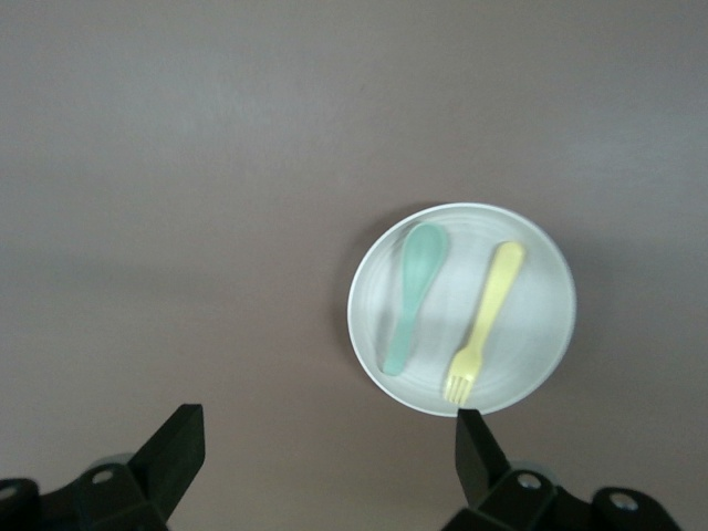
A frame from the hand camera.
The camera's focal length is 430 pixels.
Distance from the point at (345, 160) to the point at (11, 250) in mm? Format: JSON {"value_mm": 331}
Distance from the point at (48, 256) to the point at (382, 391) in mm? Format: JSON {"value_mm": 349}
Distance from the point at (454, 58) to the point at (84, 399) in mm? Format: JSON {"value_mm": 487}
